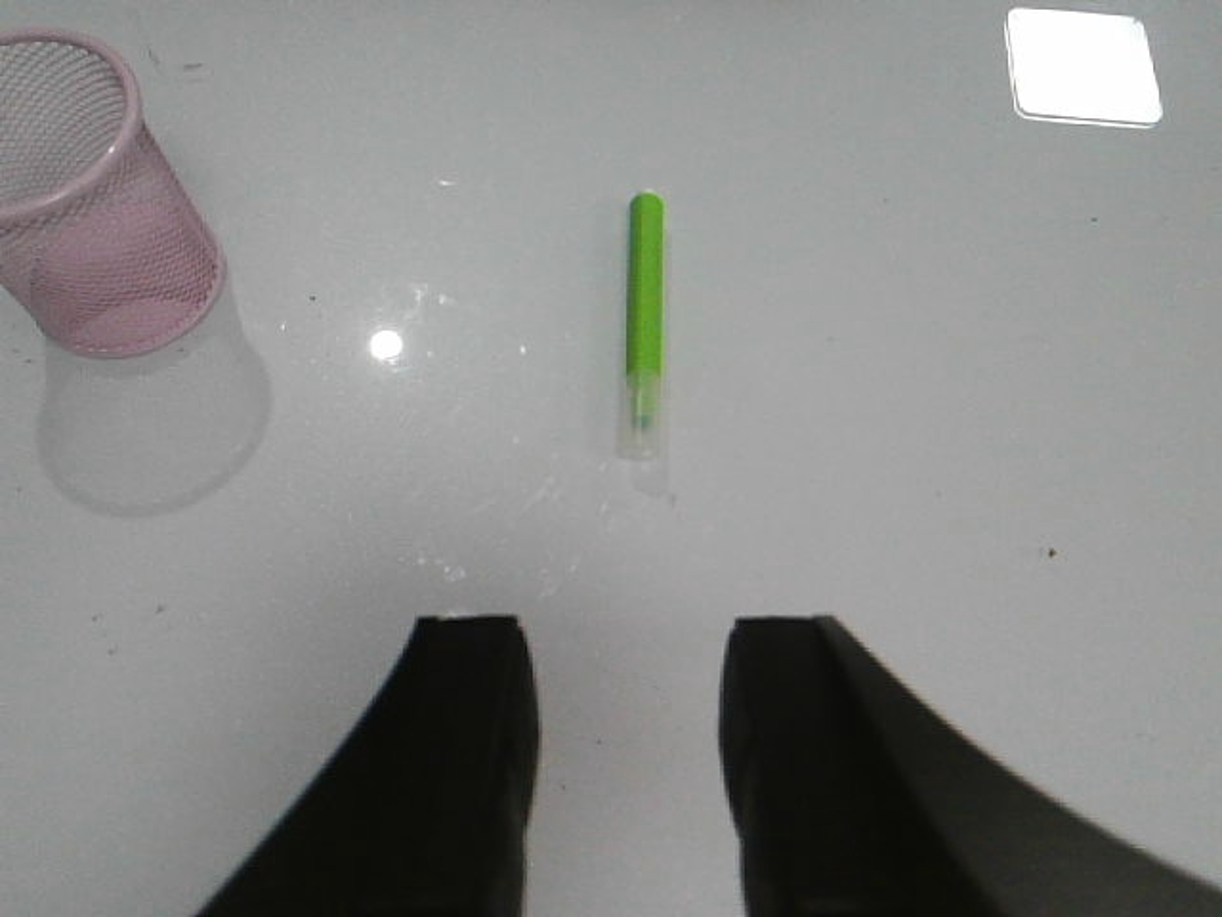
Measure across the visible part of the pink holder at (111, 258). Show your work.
Actual size ≈ 12.3 cm
Edge pixels: (112, 50), (112, 356)
Size in pixels = 356 - 50 = 306 px
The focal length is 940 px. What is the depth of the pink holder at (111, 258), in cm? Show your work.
Depth = focal length * actual size / size in pixels = 940 * 12.3 / 306 = 37.8 cm
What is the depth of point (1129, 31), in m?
0.498
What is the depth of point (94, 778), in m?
0.331
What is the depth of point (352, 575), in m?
0.364
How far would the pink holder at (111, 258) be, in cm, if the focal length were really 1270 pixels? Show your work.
Depth = focal length * actual size / size in pixels = 1270 * 12.3 / 306 = 51.0 cm
